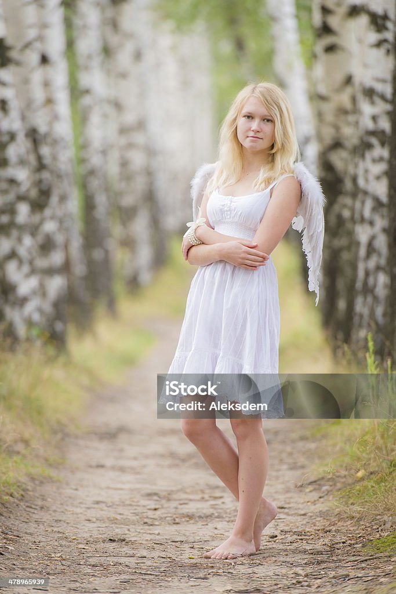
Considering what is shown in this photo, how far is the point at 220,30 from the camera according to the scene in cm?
4703

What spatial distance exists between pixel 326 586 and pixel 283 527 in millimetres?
2382

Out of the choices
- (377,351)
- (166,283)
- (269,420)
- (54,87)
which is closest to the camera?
(377,351)

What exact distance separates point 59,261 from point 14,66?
2580 millimetres

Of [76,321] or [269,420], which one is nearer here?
[269,420]

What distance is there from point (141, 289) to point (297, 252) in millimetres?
5056

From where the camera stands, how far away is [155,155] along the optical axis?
42437 millimetres

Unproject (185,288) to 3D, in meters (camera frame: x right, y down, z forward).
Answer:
(-0.36, -0.26, 43.34)

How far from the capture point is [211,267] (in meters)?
7.77

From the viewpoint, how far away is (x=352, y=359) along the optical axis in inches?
522

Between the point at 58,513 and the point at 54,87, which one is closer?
the point at 58,513

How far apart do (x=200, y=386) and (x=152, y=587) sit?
3.67 ft

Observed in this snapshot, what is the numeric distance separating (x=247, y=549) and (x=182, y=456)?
577 cm

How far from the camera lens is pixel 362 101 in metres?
12.7

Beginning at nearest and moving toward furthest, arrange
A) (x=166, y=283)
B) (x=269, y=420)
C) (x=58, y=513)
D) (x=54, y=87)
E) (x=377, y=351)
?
1. (x=58, y=513)
2. (x=377, y=351)
3. (x=269, y=420)
4. (x=54, y=87)
5. (x=166, y=283)

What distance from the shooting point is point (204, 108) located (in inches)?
2719

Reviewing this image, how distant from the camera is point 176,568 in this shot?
24.2ft

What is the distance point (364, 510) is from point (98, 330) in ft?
54.9

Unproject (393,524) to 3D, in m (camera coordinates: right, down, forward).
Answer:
(1.00, 1.16, 7.73)

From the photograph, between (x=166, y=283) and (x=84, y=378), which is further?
(x=166, y=283)

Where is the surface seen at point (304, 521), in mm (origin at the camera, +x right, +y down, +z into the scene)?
(635, 1337, 9031)

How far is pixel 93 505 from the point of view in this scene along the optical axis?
10.1 meters

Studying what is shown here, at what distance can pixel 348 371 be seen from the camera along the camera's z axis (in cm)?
1330
